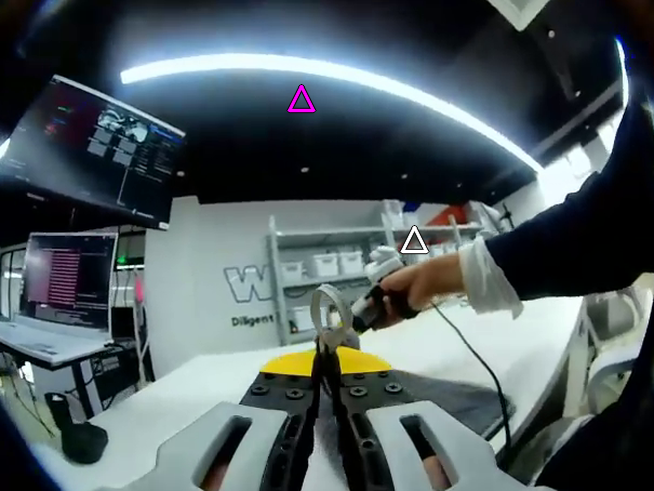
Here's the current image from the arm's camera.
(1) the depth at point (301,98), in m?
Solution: 1.92 metres
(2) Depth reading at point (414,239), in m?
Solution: 3.76 metres
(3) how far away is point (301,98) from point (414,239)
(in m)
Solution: 2.87 metres
